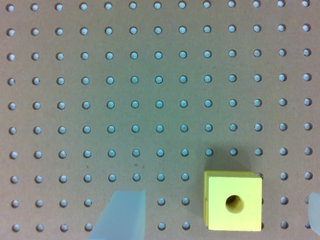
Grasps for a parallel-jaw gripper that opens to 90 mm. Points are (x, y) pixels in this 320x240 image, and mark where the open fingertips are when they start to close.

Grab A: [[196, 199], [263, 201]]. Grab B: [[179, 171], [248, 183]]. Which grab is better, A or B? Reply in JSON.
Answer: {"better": "A", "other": "finger_hits_object"}

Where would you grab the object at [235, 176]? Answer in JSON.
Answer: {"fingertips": [[195, 196], [264, 197]]}

